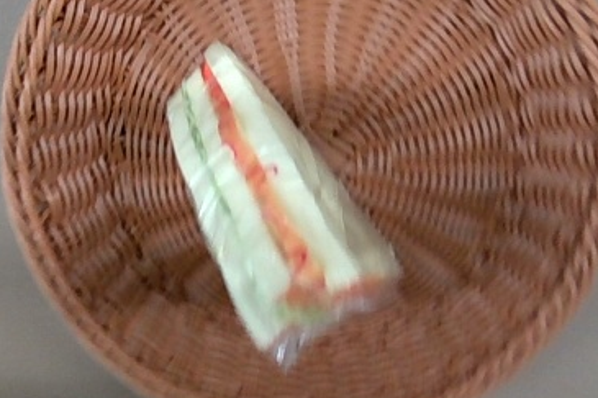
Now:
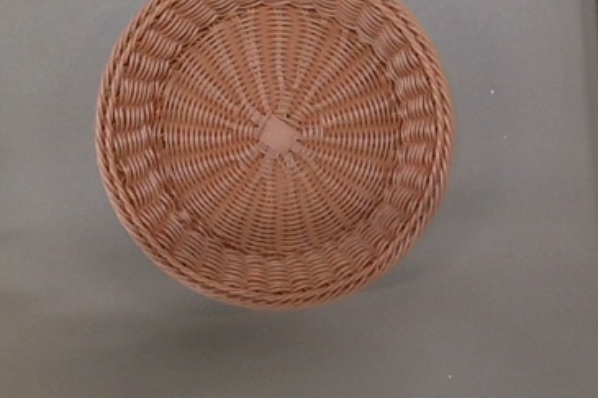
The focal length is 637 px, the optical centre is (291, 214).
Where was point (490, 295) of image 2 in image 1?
out of view
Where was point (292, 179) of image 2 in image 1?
hidden
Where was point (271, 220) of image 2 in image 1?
hidden
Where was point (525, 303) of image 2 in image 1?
out of view
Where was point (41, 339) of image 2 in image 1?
out of view
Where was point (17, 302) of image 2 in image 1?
out of view
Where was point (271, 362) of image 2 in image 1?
out of view
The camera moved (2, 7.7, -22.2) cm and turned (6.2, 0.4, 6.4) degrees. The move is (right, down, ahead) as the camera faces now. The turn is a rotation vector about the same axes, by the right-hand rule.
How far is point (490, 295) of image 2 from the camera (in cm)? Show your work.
In image 1: out of view, so can't triangulate
Depth by eye ≈ 60.4 cm
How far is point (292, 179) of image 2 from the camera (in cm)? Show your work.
In image 1: hidden, so can't triangulate
Depth by eye ≈ 56.8 cm
